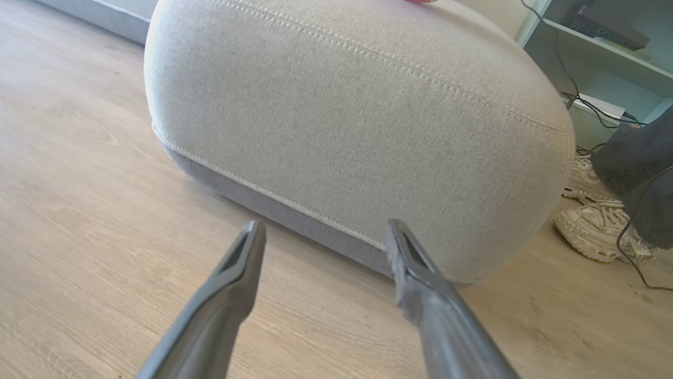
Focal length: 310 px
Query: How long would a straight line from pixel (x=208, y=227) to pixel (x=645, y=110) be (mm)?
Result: 1827
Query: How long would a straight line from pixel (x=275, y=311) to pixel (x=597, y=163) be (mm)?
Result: 1008
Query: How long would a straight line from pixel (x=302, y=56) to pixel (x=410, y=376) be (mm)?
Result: 429
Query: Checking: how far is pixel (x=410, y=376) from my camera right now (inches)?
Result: 16.1
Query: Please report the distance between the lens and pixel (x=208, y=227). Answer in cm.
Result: 50.2
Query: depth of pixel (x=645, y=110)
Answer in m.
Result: 1.304
